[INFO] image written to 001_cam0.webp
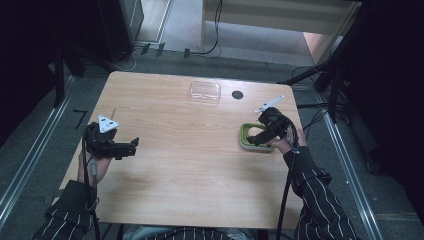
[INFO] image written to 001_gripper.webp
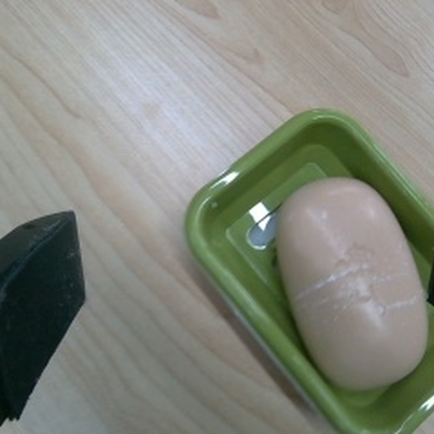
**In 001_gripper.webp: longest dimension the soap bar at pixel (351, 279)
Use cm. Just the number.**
9

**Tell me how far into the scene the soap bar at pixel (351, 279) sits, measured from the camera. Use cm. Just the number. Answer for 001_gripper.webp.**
16

